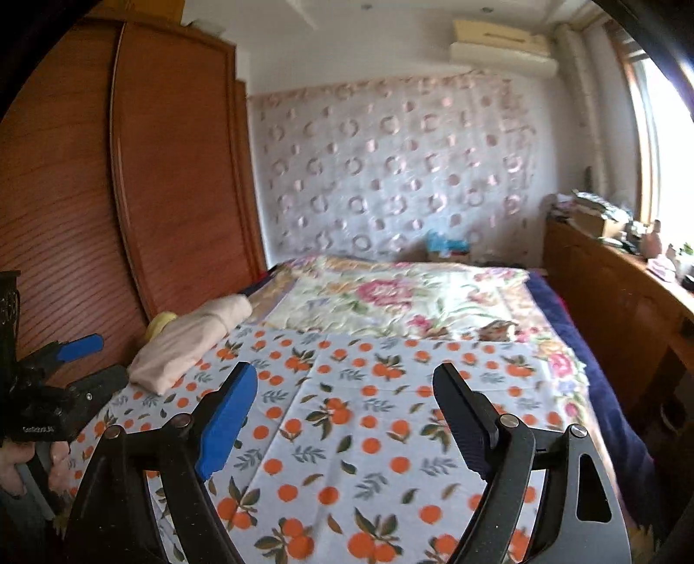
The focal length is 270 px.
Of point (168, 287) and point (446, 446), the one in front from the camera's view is point (446, 446).
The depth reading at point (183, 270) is thirty-six inches.
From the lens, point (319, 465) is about ten inches away.
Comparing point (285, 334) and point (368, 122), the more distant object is point (368, 122).
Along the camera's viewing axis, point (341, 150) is seventy-three inches out.
